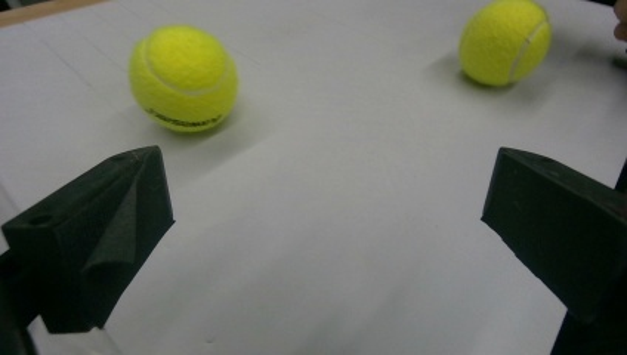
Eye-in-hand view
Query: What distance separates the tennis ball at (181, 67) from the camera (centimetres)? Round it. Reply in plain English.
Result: From the viewpoint of this photo, the tennis ball at (181, 67) is 19 centimetres away.
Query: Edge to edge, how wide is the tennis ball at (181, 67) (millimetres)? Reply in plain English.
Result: A grasp on the tennis ball at (181, 67) requires a jaw opening of about 64 millimetres.
